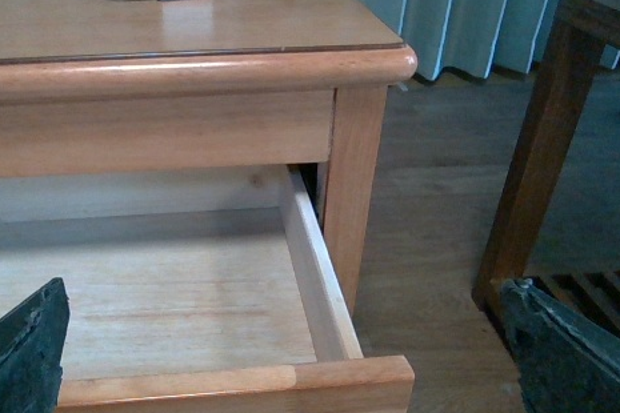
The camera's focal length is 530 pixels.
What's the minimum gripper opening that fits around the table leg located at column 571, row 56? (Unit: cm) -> 5.9 centimetres
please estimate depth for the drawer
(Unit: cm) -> 24.4 centimetres
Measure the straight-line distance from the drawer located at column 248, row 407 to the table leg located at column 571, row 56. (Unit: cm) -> 59.3 centimetres
